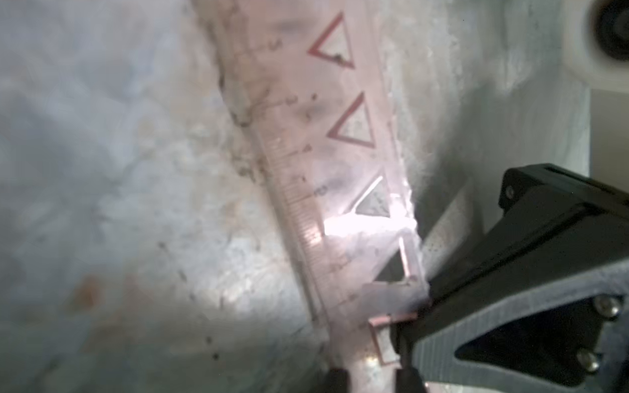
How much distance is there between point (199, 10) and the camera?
6.6 cm

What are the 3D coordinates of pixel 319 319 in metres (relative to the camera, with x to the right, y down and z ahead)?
(0.002, 0.033, 0.096)

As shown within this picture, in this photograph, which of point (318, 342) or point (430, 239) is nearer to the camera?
point (318, 342)

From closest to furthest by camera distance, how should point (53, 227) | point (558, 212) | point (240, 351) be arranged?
point (53, 227), point (240, 351), point (558, 212)

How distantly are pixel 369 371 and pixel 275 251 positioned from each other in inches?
2.10

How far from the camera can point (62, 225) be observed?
0.193ft

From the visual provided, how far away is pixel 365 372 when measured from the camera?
10.6 cm

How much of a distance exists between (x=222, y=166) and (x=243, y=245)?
0.056 feet

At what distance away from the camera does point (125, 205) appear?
0.06 meters

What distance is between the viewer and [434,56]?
0.11m

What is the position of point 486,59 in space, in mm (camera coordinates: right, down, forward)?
(78, -58, 141)

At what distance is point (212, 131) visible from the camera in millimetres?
70

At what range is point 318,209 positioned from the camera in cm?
8.9

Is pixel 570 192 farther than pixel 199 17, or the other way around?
pixel 570 192

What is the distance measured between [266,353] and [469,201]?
0.11 metres

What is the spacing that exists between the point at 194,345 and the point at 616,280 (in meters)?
0.11

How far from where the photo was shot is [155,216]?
67mm

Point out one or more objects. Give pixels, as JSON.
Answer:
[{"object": "long pinkish stencil ruler", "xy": [313, 106]}]
